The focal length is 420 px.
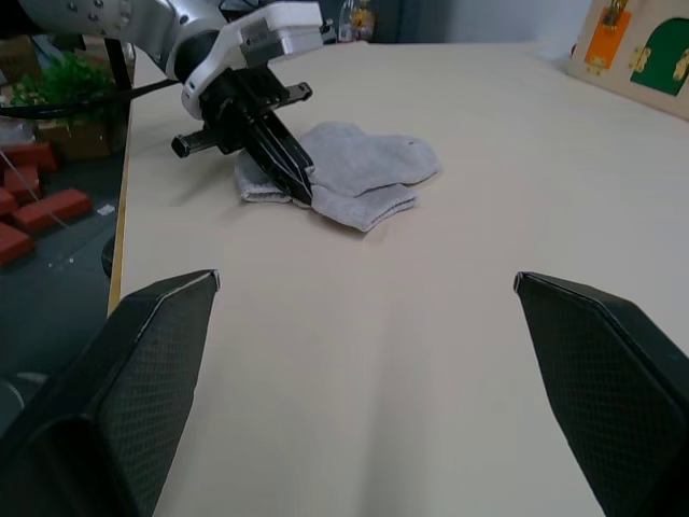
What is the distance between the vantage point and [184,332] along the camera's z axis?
81 mm

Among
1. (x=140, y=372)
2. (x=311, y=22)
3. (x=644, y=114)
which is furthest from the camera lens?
(x=644, y=114)

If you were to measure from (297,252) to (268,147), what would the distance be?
0.286 feet

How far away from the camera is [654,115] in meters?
0.531

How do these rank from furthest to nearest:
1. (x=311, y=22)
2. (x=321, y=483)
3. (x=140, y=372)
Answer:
(x=311, y=22), (x=321, y=483), (x=140, y=372)

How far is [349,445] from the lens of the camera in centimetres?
16.4

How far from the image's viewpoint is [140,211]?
0.944ft

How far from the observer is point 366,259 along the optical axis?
0.255 metres

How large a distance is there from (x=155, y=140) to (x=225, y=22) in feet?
0.444

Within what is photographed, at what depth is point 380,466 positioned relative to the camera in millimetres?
157

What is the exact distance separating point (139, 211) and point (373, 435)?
22.0 cm

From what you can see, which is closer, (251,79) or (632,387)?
(632,387)

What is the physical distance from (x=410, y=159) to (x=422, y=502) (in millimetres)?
275

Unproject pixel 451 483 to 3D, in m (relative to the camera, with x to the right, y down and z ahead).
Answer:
(0.038, 0.083, 0.152)

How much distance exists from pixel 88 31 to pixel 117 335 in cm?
31.6

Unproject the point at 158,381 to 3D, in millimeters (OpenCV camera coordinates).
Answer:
(-31, 21, 68)

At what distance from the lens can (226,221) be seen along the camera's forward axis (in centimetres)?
28.1

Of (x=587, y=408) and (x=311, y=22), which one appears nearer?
(x=587, y=408)

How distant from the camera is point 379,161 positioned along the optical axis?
355 millimetres

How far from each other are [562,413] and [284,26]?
250mm

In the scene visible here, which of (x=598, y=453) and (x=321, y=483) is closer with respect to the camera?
(x=598, y=453)

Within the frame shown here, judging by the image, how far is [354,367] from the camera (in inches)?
7.59

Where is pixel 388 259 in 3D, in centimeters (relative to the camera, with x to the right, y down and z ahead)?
(2.5, 0.2, 25.6)
